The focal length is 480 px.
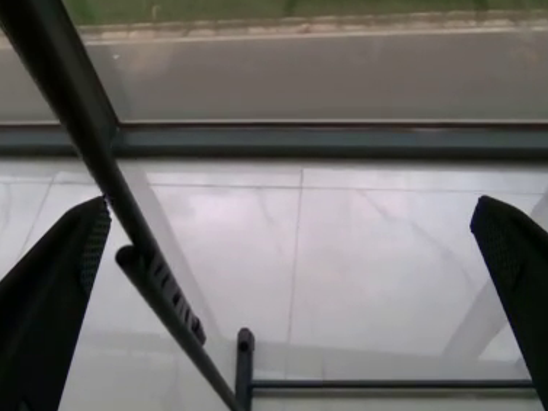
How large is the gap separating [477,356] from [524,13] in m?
0.75

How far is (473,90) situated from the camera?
1.23 meters

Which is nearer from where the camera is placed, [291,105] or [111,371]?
[111,371]

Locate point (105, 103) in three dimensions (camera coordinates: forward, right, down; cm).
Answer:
(130.8, -47.2, -28.4)

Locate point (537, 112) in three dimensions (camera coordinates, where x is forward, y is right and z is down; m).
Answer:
(1.272, 0.684, -0.242)

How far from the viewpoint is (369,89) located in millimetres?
1237

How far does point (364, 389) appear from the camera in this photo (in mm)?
1015

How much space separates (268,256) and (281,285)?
8.5 centimetres

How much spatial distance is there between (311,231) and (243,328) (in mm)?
314

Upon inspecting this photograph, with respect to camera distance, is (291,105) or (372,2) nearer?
(372,2)

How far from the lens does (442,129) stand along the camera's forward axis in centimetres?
129.7

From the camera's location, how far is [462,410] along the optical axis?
98.3 centimetres

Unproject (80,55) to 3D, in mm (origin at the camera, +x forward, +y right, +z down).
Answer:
(1168, -484, -374)

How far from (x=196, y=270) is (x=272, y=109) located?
0.49 m

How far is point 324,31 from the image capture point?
1113mm

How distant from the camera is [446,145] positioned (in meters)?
1.27

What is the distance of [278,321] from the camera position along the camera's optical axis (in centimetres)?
110.4

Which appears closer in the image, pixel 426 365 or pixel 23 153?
pixel 426 365

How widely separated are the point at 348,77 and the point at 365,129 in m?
0.17

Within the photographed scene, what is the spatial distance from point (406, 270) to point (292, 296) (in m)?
0.28

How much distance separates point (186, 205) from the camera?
1289mm
